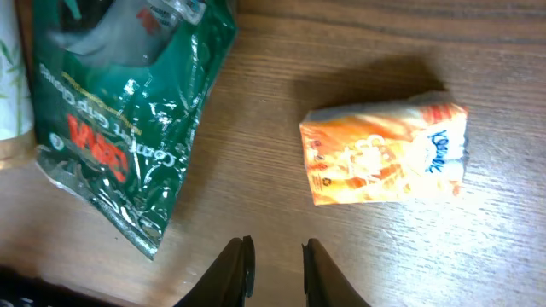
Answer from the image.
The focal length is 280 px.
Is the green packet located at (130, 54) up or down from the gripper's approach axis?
Up.
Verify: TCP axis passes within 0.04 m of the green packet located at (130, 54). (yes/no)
No.
